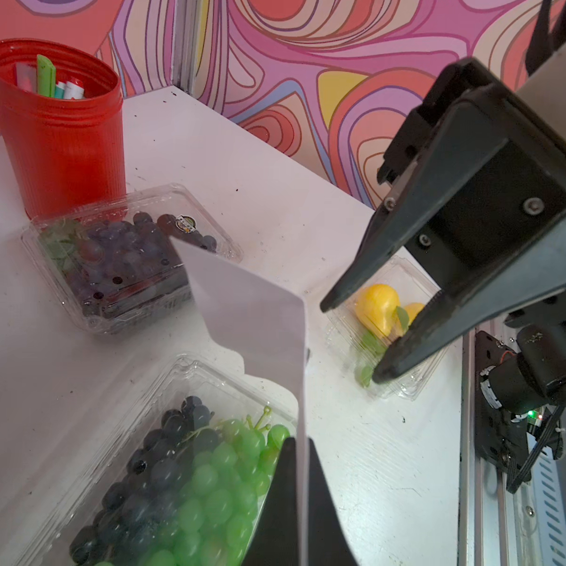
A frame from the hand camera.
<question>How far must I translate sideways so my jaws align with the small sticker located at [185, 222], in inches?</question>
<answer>4.8 inches to the left</answer>
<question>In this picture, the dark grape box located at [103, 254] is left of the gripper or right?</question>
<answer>Left</answer>
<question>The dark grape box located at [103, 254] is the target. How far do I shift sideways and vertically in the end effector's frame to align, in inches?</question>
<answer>7.1 inches to the left and 1.1 inches down</answer>
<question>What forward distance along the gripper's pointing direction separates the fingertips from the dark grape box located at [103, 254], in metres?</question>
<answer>0.212 metres</answer>
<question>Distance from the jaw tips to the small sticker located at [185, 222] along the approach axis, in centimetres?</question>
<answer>27.6 centimetres</answer>
